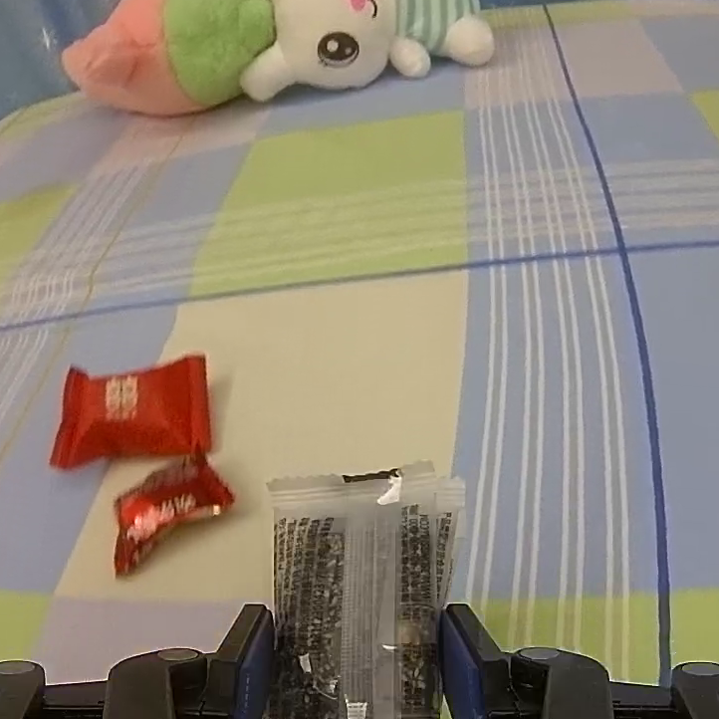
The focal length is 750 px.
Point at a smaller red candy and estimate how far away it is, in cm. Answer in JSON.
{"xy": [177, 493], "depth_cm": 27.0}
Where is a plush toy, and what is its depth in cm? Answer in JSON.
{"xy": [355, 8], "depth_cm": 46.4}
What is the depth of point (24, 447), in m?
0.334
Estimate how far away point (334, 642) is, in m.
0.140
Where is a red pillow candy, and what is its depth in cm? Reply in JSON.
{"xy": [144, 412], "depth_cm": 29.6}
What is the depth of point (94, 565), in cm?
27.5
